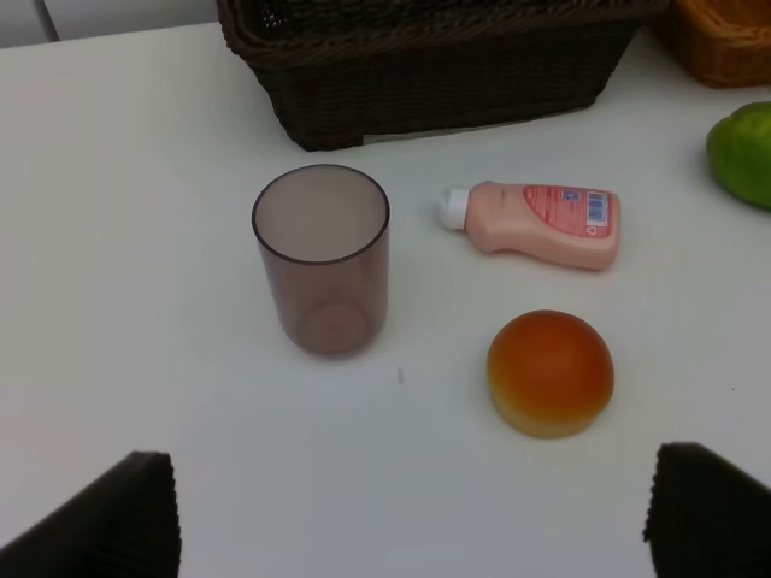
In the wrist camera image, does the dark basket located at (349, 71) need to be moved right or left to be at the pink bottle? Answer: right
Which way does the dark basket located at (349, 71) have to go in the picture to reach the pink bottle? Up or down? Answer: down
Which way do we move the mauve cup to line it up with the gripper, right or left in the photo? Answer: right
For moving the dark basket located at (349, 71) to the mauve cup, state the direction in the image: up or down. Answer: down
